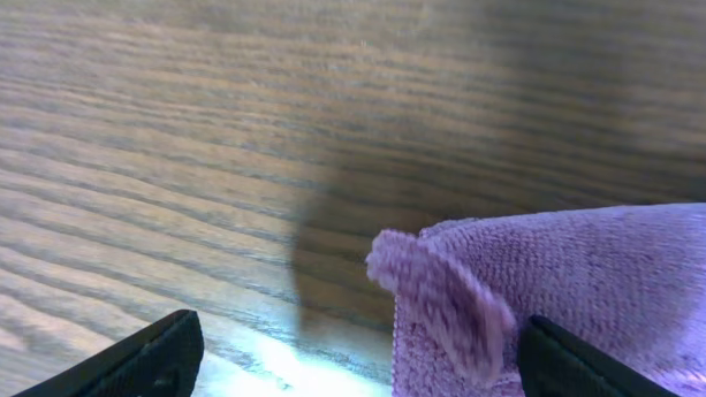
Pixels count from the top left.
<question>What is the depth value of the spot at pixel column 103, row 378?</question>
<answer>Maybe 61 mm.</answer>
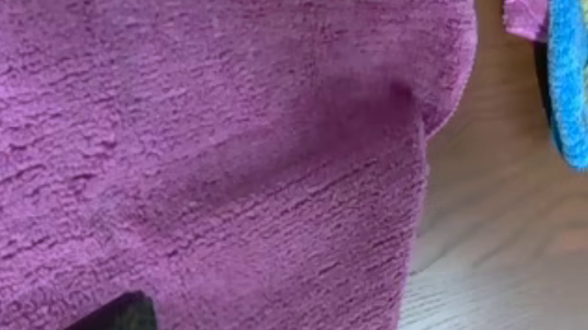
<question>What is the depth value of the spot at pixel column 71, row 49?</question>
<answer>Maybe 187 mm.</answer>
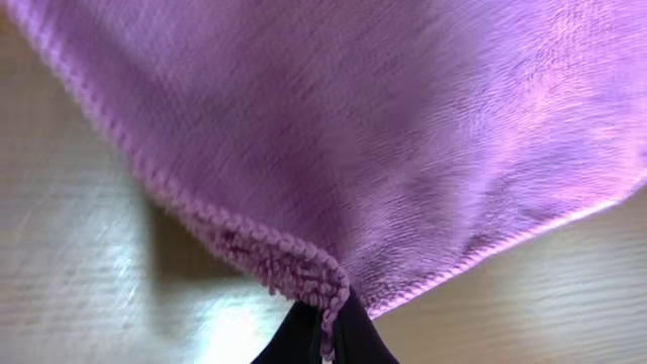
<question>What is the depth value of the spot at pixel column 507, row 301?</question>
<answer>Maybe 129 mm.</answer>
